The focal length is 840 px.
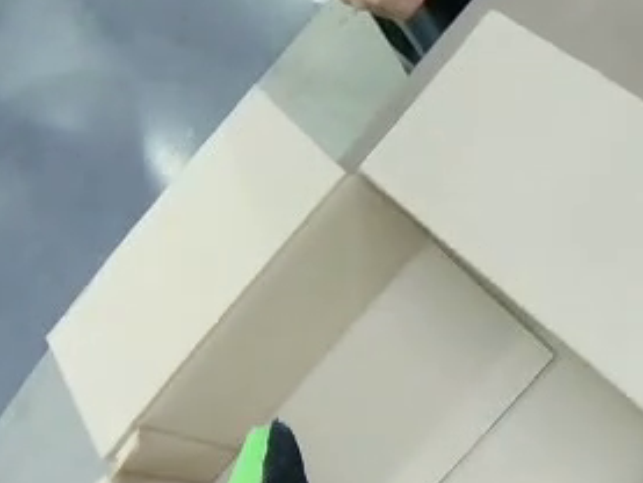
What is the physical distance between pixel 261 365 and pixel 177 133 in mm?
1605

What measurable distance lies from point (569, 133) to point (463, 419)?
0.194 m

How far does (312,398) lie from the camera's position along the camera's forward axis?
0.569m

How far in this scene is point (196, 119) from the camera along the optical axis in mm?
2060

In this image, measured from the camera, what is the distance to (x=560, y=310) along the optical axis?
39.0cm

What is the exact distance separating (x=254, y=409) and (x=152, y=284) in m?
0.109

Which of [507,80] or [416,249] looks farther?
[416,249]

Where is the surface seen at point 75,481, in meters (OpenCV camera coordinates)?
(-0.584, 0.555, 1.857)

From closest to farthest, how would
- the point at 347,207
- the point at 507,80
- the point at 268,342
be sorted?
the point at 507,80, the point at 347,207, the point at 268,342

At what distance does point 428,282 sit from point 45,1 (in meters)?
2.477

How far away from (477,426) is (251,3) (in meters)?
1.796

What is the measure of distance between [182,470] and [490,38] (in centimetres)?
34.9

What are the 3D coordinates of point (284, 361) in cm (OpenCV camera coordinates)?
(-2.6, 7.9, 55.3)

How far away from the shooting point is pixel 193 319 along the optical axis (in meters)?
0.511

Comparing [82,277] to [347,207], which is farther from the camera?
[82,277]

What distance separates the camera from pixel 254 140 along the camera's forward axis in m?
0.537

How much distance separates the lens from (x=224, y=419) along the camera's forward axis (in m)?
0.558

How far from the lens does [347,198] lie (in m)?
0.495

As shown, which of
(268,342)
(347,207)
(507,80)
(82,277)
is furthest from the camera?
(82,277)

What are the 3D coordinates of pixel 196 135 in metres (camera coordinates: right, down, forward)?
(-0.310, -0.253, 2.034)

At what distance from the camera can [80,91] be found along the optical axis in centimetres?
236.7

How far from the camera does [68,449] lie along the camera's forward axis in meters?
1.902
